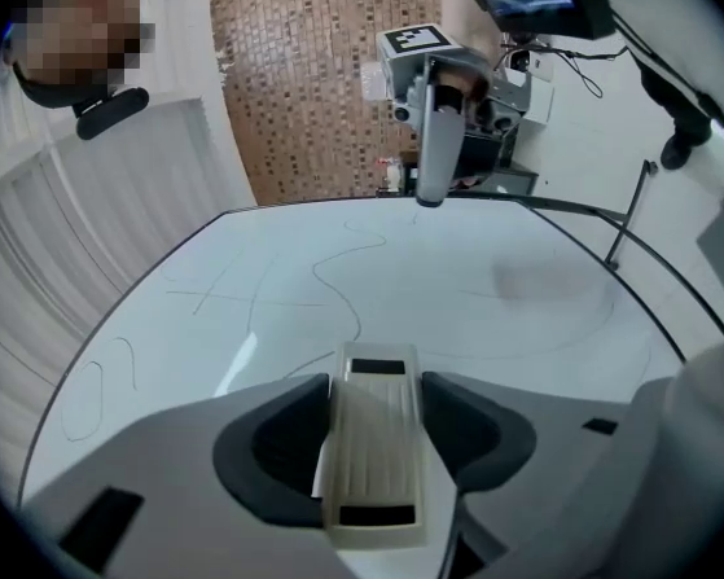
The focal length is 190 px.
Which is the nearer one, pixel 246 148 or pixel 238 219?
pixel 238 219

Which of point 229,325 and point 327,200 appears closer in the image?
point 229,325

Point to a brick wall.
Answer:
[324, 65]

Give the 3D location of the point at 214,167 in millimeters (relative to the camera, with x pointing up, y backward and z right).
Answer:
(1285, -1629, -1653)

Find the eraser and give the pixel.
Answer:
(376, 452)

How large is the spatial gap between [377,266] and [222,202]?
8.559ft

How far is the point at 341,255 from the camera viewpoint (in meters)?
0.274

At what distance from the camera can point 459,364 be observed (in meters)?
0.142

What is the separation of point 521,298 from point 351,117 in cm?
183.0

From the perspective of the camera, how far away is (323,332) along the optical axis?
183mm

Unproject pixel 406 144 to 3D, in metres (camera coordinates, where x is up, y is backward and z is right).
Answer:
(1.260, -1.400, 0.370)

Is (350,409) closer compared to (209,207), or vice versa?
(350,409)

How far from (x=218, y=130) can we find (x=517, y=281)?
8.198ft

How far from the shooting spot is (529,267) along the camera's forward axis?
0.212 metres

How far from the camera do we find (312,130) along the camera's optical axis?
4.483 feet

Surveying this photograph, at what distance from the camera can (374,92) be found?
3.035 feet

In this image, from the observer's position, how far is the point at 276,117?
1.273 m

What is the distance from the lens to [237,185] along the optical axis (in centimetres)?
177.4

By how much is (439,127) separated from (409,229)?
205 mm
